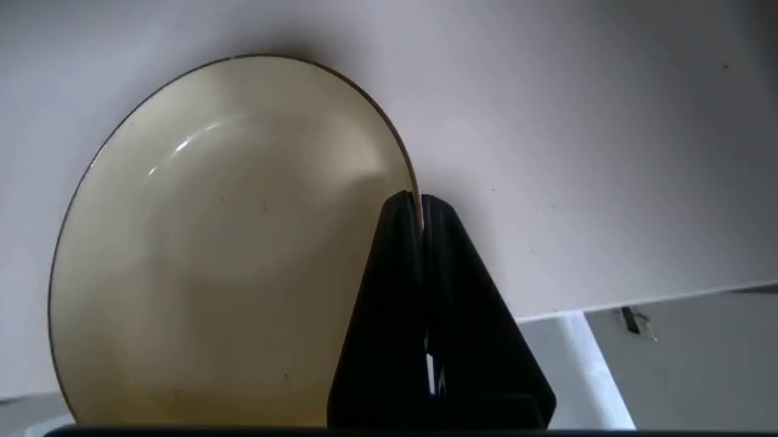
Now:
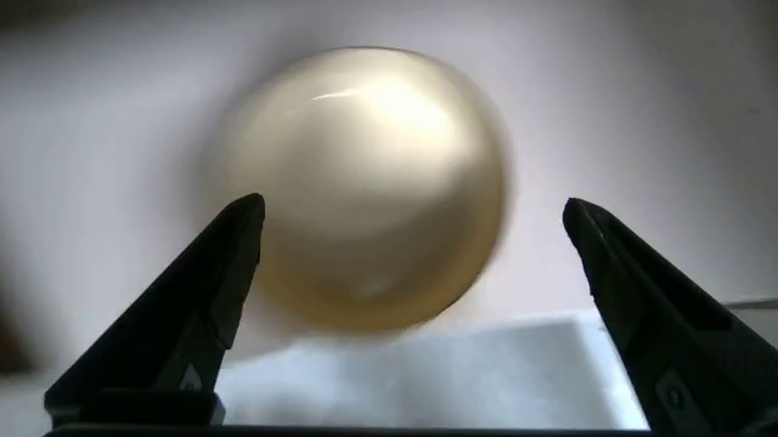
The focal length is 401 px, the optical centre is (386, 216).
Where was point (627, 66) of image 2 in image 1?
[573, 22]
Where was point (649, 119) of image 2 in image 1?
[600, 85]
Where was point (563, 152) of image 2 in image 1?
[500, 131]
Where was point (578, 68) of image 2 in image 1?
[515, 28]
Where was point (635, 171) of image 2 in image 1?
[585, 150]
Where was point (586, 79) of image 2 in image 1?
[525, 41]
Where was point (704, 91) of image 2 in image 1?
[662, 48]
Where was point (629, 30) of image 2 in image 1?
out of view
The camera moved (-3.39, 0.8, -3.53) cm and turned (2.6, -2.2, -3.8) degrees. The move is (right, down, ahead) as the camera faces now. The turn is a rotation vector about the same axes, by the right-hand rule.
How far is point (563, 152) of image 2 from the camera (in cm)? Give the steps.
Match in image 1: (500, 131)
Lens distortion: small
Without the rotation = (500, 131) rotated by (-2.6, 2.2, 3.8) degrees = (521, 157)
Parallax in x = 521 − 563 = -42 px
Pixels from centre = 521 − 386 = 135 px
Depth = (focal length × move right − pixels from centre × move ahead) / parallax = (401 × (-3.39) − 135 × (-3.53)) / (-42) = (-1359.39 − (-476.55)) / (-42) = -882.84 / (-42) = 21.0 cm
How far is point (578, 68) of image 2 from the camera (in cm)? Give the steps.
Match in image 1: (515, 28)
Lens distortion: small
Without the rotation = (515, 28) rotated by (-2.6, 2.2, 3.8) degrees = (541, 57)
Parallax in x = 541 − 578 = -37 px
Pixels from centre = 541 − 386 = 155 px
Depth = (focal length × move right − pixels from centre × move ahead) / parallax = (401 × (-3.39) − 155 × (-3.53)) / (-37) = (-1359.39 − (-547.15)) / (-37) = -812.24 / (-37) = 22.0 cm
